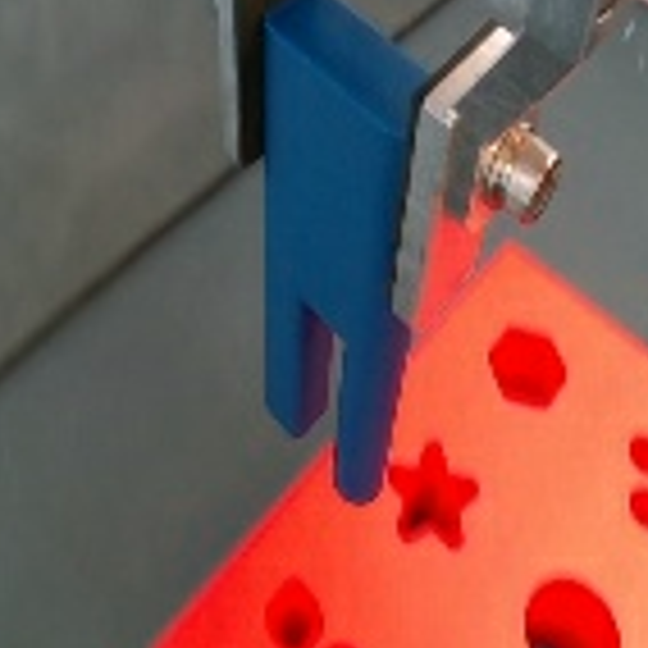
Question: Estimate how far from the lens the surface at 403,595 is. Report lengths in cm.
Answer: 27.5

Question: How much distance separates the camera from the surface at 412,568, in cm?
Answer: 28.1

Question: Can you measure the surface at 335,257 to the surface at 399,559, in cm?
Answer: 15.6

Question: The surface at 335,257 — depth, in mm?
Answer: 153

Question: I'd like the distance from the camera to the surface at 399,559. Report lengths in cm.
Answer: 28.3

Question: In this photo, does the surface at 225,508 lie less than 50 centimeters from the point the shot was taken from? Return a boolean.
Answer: true

